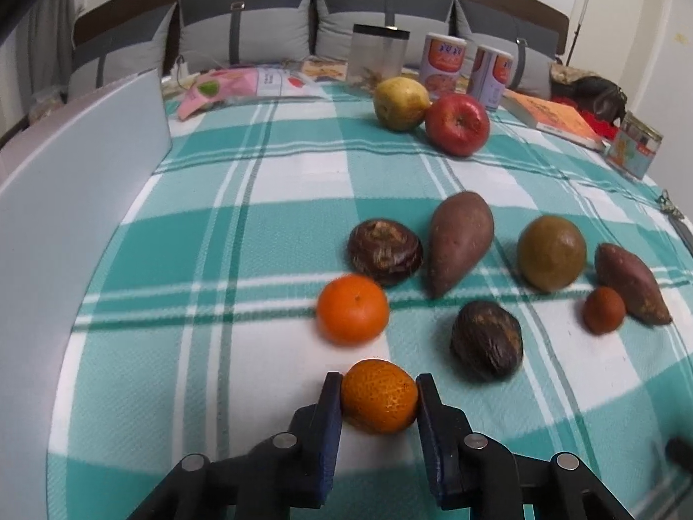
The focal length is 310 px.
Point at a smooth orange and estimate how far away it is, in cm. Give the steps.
Position in the image: (352, 309)
Opposite edges: (317, 321), (387, 298)
Span in the image = sqrt((387 - 317)**2 + (321 - 298)**2) = 74 px
Physical span ~ 3.3 cm
Distance = focal length * physical span / span in the image = 310 * 3.3 / 74 = 13.8 cm
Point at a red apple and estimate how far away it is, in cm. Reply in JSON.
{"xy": [458, 123], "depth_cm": 25.9}
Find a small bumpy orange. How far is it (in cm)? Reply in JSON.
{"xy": [379, 396], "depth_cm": 10.2}
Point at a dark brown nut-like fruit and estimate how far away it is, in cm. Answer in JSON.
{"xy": [486, 340], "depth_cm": 12.4}
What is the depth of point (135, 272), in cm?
15.4
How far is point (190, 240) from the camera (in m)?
0.174
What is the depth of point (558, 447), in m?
0.122
